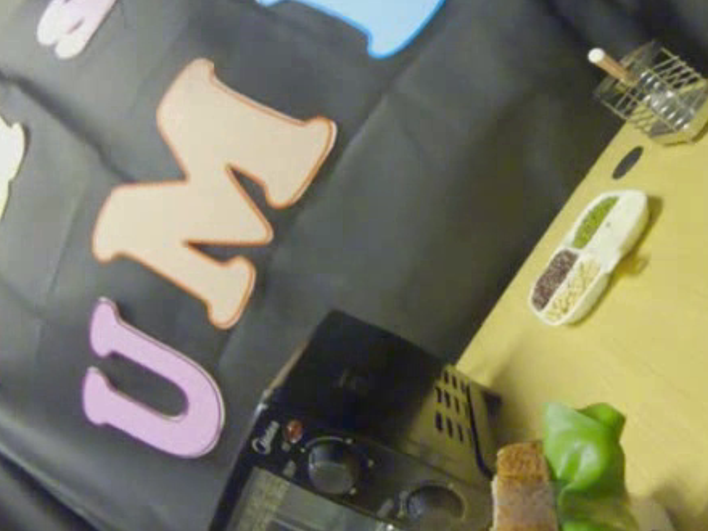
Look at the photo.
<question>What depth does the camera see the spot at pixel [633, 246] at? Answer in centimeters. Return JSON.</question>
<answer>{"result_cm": 39.7}</answer>
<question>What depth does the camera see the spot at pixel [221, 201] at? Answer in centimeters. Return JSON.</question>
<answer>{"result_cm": 77.7}</answer>
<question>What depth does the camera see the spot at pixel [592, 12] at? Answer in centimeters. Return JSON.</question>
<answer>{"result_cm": 63.5}</answer>
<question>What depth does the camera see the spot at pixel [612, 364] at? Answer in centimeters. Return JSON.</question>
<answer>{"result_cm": 32.1}</answer>
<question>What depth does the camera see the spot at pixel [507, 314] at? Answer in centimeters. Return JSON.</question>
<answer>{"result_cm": 67.2}</answer>
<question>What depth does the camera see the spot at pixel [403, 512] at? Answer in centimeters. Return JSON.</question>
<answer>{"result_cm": 29.8}</answer>
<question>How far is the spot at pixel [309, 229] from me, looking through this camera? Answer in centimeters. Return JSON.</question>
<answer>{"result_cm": 76.4}</answer>
